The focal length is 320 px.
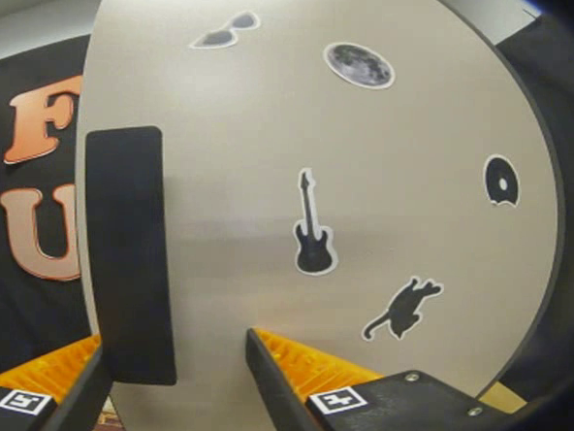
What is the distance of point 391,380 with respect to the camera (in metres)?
0.088

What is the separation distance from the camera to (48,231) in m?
0.692

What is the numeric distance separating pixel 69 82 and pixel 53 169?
13.43 inches

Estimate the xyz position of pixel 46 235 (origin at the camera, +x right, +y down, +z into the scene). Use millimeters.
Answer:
(-682, 69, 688)

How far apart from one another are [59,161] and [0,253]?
37.9 cm

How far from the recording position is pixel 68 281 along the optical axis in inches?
28.71

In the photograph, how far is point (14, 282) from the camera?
626 mm

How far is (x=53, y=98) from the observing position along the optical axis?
700mm

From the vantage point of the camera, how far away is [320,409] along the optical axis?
0.074 metres

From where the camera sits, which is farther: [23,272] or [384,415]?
[23,272]

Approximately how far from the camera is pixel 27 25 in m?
1.064

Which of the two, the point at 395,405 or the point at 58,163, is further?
the point at 58,163

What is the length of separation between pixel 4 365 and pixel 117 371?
110.5 centimetres

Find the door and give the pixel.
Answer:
(335, 247)

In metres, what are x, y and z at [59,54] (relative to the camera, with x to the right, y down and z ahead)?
(-0.727, -0.663, 0.720)

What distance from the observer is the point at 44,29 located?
1.126 metres

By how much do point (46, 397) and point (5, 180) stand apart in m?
0.962
